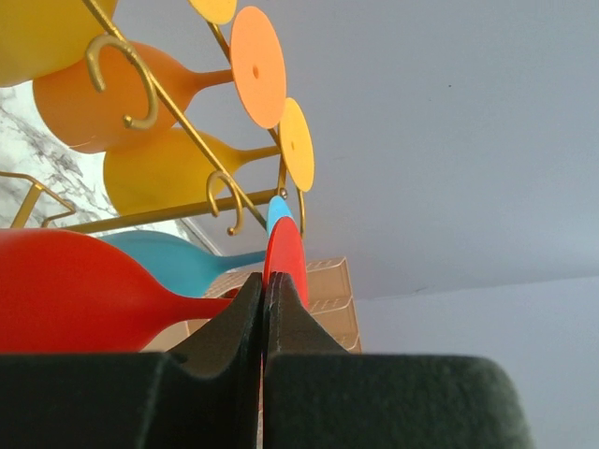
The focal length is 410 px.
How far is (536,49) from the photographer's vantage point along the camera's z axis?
0.485 meters

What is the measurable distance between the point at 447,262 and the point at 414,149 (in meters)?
0.371

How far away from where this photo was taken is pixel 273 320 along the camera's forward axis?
0.096m

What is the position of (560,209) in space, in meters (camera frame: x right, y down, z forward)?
(0.465, -0.028, 0.732)

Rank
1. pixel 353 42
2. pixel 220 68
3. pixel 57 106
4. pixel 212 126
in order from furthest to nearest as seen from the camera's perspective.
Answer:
pixel 212 126 → pixel 220 68 → pixel 353 42 → pixel 57 106

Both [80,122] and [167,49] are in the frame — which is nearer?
[80,122]

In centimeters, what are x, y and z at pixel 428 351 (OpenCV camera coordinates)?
(30.5, 30.1, 96.4)

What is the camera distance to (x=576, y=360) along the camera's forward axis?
87.0 cm

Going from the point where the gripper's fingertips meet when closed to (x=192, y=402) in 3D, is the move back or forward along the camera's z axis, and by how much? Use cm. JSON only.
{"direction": "back", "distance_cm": 10.7}

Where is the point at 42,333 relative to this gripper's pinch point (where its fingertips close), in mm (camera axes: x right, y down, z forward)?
(-89, 22, 5)

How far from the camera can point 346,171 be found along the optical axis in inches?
26.73

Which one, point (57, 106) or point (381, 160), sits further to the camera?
point (381, 160)

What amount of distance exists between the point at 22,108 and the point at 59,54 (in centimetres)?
30.5

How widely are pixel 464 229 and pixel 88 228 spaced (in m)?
0.678

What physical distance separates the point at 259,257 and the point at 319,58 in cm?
33.4

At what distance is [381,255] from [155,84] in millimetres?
775

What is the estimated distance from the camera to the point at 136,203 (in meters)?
0.345

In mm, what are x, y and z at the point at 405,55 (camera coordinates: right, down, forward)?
(131, -208, 504)

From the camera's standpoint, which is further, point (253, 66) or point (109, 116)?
point (109, 116)

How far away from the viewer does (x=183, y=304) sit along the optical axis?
0.560 ft

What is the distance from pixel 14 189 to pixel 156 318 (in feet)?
1.287

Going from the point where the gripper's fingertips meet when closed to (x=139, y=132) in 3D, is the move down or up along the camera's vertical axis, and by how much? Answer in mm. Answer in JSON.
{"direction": "up", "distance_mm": 91}

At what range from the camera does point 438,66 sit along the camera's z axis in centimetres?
51.2

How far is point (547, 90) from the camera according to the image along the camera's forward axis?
1.739 ft

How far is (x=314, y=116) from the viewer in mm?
590

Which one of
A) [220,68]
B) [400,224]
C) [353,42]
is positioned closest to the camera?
[353,42]

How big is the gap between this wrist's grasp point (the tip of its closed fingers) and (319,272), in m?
0.681
